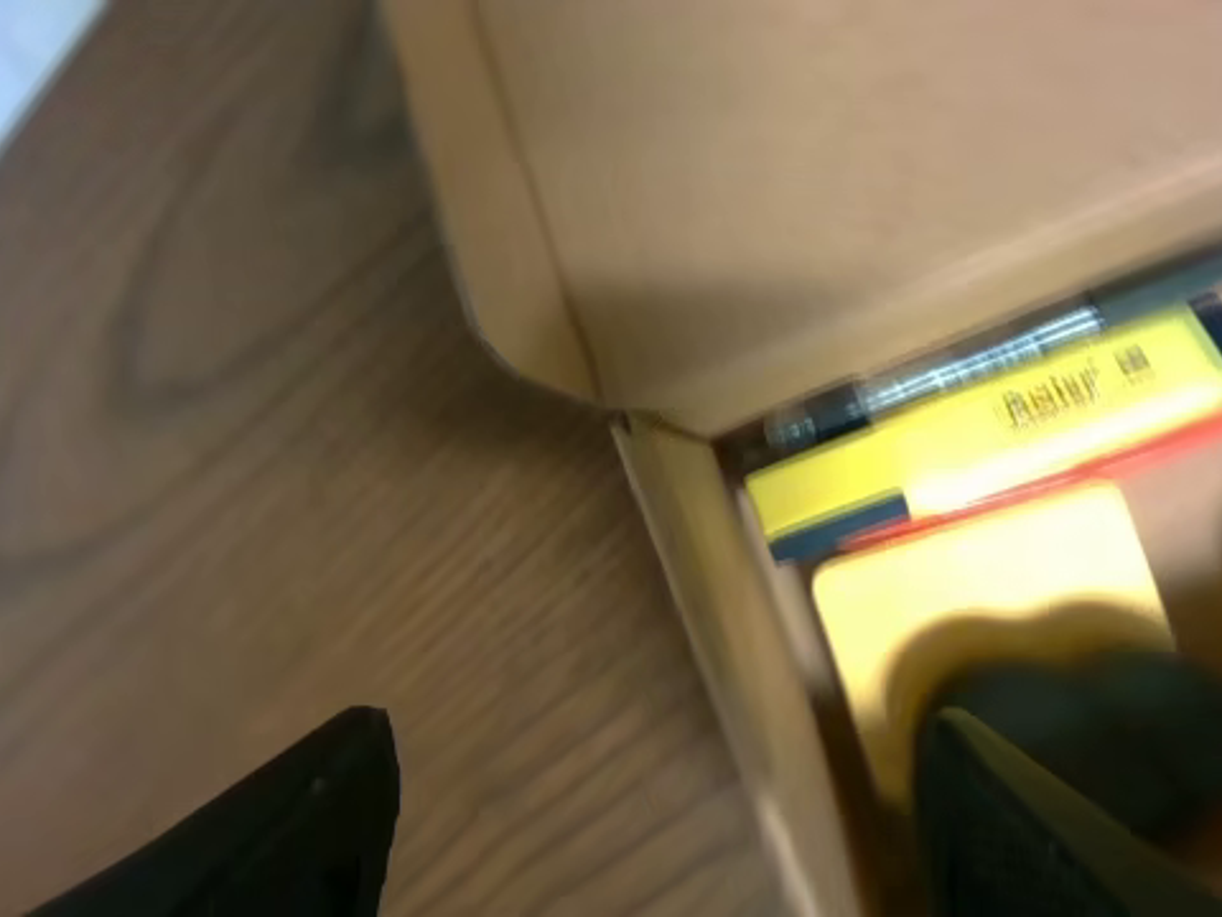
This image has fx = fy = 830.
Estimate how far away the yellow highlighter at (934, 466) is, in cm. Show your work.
Physical span ≈ 10.6 cm
Edge pixels: (763, 533), (1221, 355)
Apparent span = √((1221 - 763)² + (533 - 355)²) = 491 px
Depth = focal length · physical span / apparent span = 830 · 10.6 / 491 = 17.9 cm
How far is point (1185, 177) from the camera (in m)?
0.127
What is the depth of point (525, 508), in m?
0.246
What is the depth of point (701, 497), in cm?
16.7
